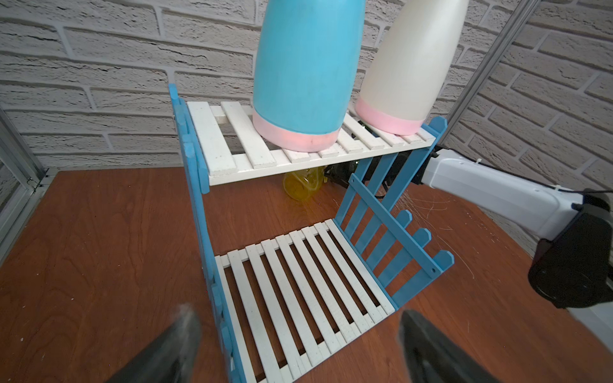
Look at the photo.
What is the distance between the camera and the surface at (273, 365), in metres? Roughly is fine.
~0.30 metres.

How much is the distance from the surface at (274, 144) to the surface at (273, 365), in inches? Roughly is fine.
~11 inches.

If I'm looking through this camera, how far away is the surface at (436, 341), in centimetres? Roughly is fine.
~7 centimetres.

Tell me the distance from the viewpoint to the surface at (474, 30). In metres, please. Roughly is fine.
~0.61 metres.

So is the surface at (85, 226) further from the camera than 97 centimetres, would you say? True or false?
False.

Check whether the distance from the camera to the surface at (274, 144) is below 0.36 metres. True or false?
True.

